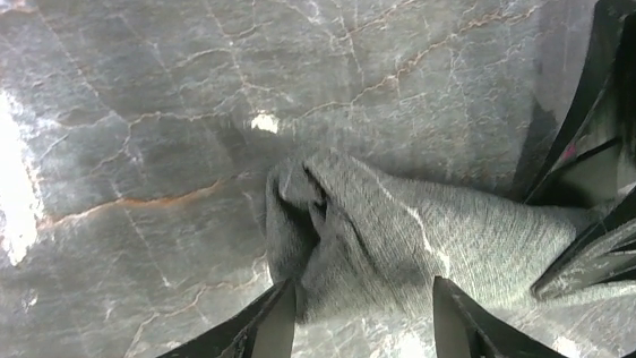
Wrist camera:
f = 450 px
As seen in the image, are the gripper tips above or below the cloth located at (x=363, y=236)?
below

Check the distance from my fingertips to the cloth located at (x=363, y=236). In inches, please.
0.9 in

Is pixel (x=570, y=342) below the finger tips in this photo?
yes

